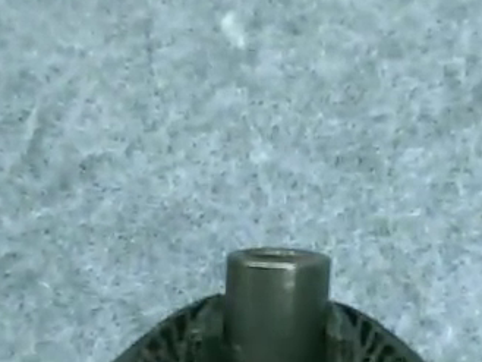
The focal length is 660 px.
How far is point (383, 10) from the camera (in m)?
0.158
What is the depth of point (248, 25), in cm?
16.1
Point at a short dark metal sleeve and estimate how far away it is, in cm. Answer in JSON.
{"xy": [277, 286], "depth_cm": 11.2}
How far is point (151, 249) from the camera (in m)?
0.161
